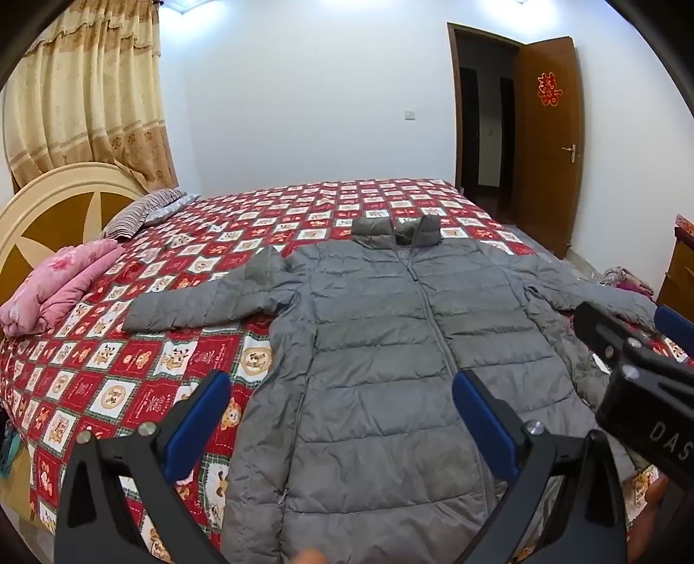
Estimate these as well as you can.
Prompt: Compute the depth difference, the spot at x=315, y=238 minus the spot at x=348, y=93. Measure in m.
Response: -1.01 m.

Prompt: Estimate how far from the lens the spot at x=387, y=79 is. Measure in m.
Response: 1.57 m.

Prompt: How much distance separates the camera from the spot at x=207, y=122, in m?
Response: 1.68 m.

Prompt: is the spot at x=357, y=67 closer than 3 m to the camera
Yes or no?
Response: Yes.

